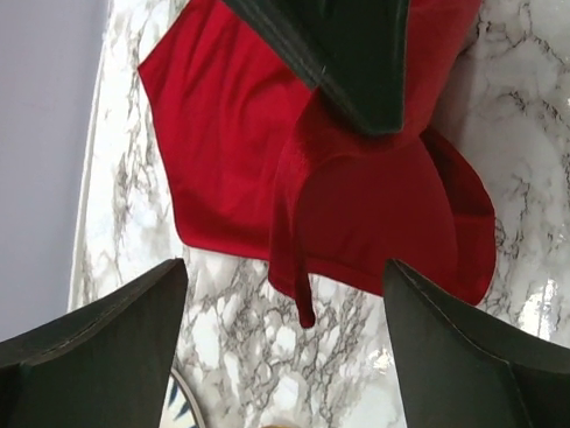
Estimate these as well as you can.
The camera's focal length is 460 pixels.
For this image, determine the depth of the spot at pixel (470,163). Report lengths in mm. A rough figure will do. Tell me briefly.
Close to 295 millimeters.

Could you tell me how far apart the spot at pixel (61,2) and the spot at pixel (519,322) really are in mm? A rough figure will do. Tell me briefly.
About 599 millimeters.

distance from the spot at pixel (225,233) to the spot at pixel (49,132) in mm? A rough figure will do. Tell me briefly.
Close to 310 millimeters.

Is the spot at pixel (61,2) less than 800 millimeters out from the lens? True or false?
true

